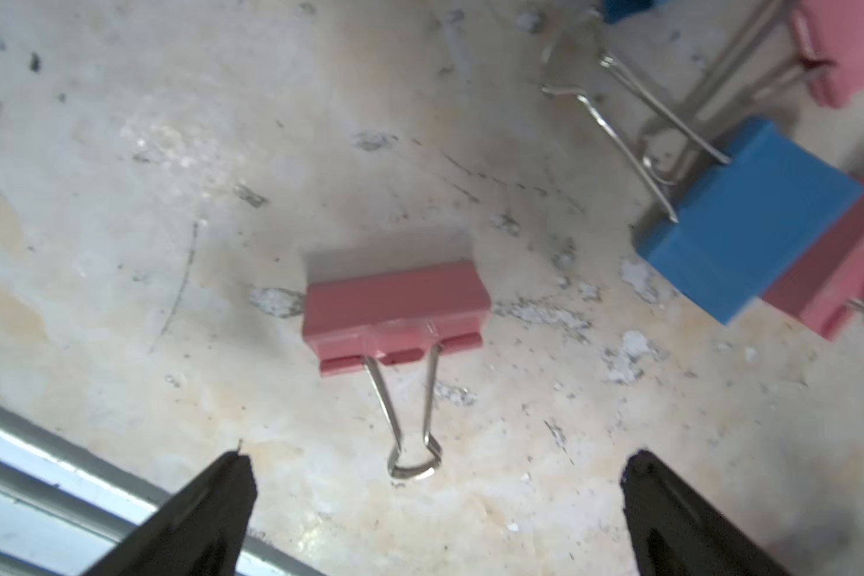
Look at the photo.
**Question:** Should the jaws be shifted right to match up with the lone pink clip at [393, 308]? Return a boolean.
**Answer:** false

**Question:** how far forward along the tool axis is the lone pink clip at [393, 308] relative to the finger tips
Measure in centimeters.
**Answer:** 3 cm

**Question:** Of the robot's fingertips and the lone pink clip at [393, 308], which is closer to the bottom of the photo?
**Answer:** the robot's fingertips

